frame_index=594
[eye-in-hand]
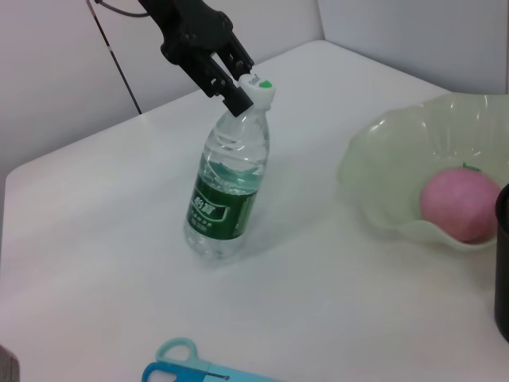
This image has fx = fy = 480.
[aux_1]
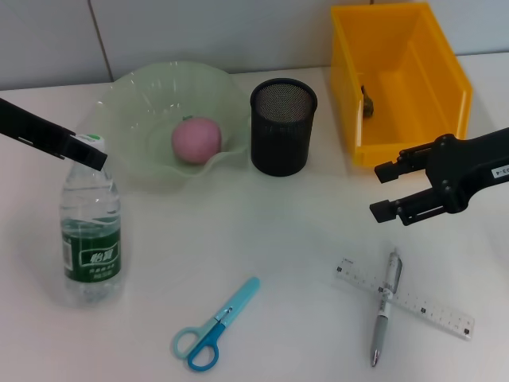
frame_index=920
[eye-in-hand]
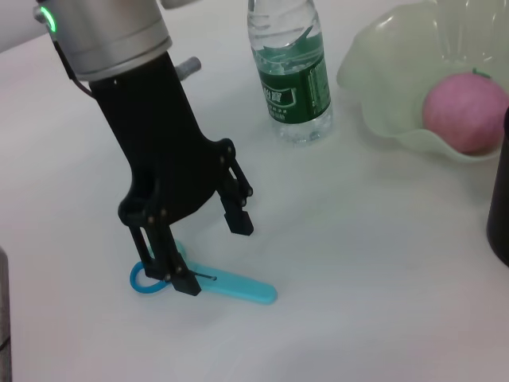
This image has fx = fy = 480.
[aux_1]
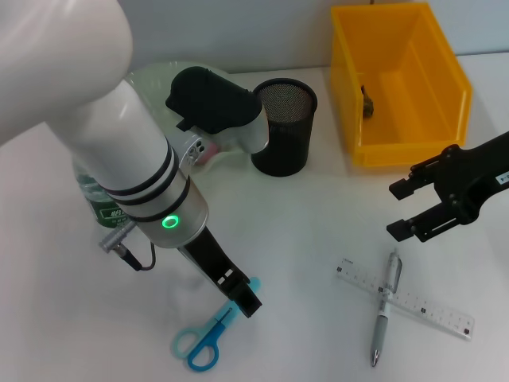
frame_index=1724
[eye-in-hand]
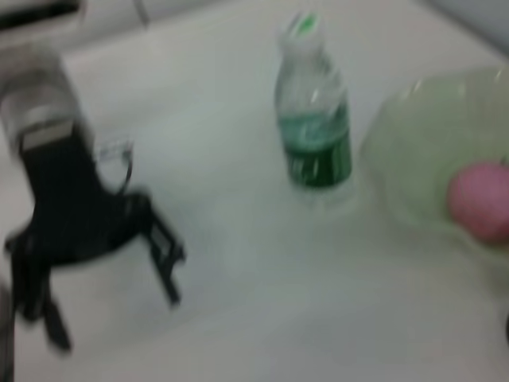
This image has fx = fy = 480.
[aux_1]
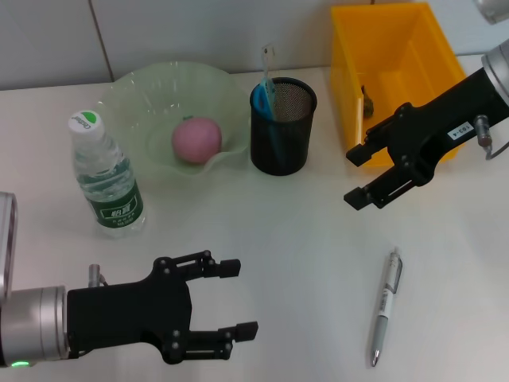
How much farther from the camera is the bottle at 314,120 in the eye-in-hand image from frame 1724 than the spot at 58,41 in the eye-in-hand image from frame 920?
111 mm
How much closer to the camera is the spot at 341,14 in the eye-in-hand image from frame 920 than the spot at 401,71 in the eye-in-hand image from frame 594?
131 mm
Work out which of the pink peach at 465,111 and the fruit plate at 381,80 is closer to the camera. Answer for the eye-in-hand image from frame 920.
the pink peach
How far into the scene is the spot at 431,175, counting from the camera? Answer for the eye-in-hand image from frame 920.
398 mm
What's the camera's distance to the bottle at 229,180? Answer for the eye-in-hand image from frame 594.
405 mm
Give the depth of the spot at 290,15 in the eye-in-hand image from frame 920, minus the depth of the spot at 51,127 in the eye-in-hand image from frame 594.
-431 mm
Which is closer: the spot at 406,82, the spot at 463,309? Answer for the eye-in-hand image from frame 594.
the spot at 463,309
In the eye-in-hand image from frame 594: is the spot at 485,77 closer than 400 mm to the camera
no
